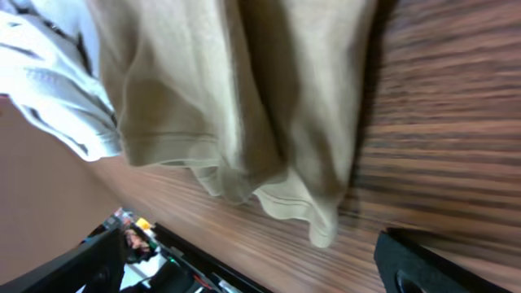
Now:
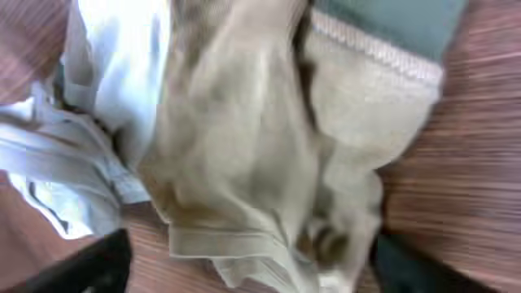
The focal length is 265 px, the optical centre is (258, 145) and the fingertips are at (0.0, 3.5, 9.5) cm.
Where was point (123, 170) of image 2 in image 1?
[90, 79]
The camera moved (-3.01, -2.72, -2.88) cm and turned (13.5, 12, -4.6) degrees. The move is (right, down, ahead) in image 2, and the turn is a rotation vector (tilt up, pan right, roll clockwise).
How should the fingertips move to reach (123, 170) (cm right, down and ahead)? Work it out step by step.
Same point in image 1: (90, 79)
Lens distortion: small
With the camera's turn undone = (90, 79) rotated by (-13.5, -12, 4.6) degrees = (13, 120)
Disparity in x = 13 - 123 = -110 px
Pixels from centre = 13 - 258 = -245 px
Depth = (focal length · move right - pixels from centre · move ahead) / disparity = (265 · (-3.01) - (-245) · (-2.88)) / (-110) = (-797.65 - 705.6) / (-110) = -1503.25 / (-110) = 13.7 cm
Right of the camera = (x - centre x) · depth / focal length = (123 - 258) · 13.7 / 265 = -7.0 cm
Down from the camera = (y - centre y) · depth / focal length = (170 - 145) · 13.7 / 265 = 1.3 cm
From the fingertips = (right, down, depth) - fingertips = (-7.0, 1.3, 13.7) - (0.0, 3.5, 9.5) = (-7.0, -2.2, 4.2) cm
Between the fingers? no
